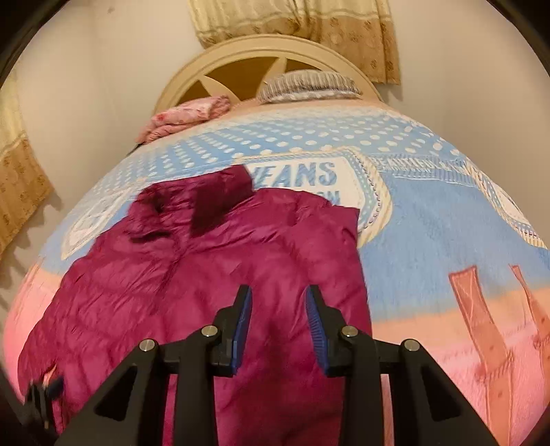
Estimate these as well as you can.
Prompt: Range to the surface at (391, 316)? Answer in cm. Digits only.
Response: 17.2

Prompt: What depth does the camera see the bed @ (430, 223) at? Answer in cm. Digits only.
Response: 24.4

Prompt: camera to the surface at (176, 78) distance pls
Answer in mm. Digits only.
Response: 1236

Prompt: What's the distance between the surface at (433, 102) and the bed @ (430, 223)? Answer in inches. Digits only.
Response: 66.2

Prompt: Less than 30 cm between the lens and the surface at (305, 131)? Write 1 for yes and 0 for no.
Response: 0

